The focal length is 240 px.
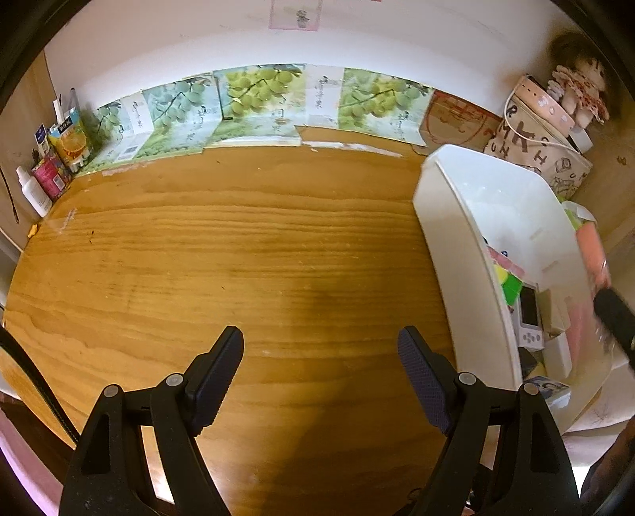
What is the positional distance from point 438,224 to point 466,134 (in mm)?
314

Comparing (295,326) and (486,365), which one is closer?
(486,365)

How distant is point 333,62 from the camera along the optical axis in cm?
27.8

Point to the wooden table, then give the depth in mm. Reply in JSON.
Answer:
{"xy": [238, 258], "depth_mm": 232}

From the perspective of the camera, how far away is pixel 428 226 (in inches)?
9.65

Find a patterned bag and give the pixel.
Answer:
(536, 135)

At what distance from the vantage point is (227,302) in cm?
21.0

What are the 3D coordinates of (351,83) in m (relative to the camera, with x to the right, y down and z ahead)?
(0.054, -0.293, 0.310)

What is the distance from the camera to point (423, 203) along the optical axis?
0.828 ft

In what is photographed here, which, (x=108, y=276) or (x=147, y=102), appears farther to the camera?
(x=147, y=102)

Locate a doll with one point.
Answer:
(580, 91)

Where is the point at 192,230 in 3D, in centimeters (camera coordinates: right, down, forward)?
(-14.0, -3.9, 24.4)

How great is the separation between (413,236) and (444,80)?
11.69 inches

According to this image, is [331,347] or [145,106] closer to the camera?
[331,347]

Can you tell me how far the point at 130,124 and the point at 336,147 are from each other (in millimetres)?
426

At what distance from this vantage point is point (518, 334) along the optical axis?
0.184 metres

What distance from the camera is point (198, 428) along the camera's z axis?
0.197 ft

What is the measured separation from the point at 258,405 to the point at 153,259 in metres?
0.186

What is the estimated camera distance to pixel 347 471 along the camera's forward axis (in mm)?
146

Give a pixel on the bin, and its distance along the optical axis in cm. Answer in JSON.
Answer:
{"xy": [449, 222], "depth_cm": 20.1}

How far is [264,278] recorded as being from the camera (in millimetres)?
224
